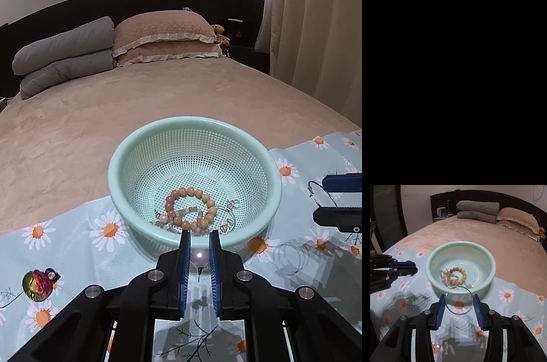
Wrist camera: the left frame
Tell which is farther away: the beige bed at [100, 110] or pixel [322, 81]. Pixel [322, 81]
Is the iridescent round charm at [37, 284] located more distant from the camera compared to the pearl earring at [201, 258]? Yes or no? Yes
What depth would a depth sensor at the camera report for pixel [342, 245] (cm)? 22.6 centimeters
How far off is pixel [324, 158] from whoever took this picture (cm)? 36.2 centimeters
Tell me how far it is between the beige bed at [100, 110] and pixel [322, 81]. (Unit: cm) 134.7 centimeters
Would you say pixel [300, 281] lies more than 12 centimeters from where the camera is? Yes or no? Yes
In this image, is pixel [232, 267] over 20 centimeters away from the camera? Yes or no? No
